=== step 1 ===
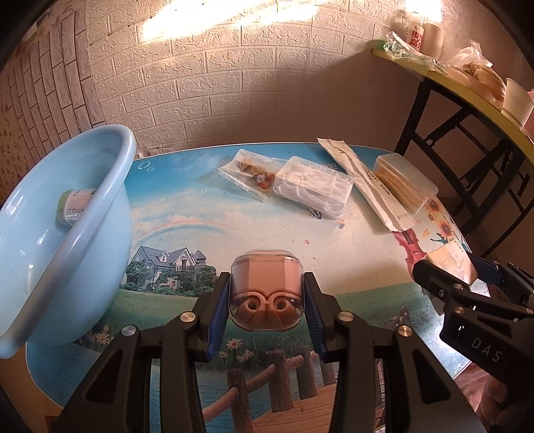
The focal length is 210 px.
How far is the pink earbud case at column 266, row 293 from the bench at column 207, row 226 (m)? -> Approximately 0.114 m.
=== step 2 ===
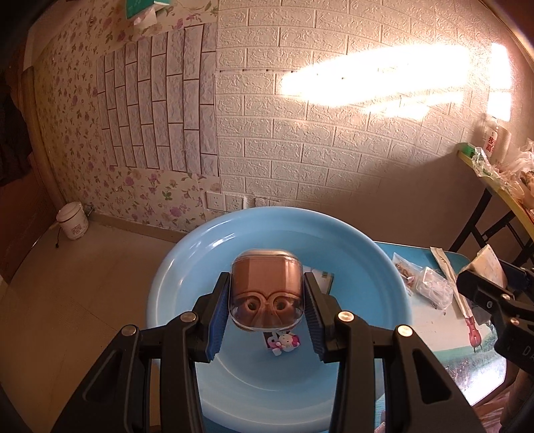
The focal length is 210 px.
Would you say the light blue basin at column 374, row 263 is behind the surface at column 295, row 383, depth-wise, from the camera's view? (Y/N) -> Y.
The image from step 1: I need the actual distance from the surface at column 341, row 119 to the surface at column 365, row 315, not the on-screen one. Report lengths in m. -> About 0.672 m, straight-line.
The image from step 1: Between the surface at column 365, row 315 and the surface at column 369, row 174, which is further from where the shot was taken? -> The surface at column 369, row 174 is further away.
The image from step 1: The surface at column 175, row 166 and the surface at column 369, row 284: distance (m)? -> 0.273 m or so.
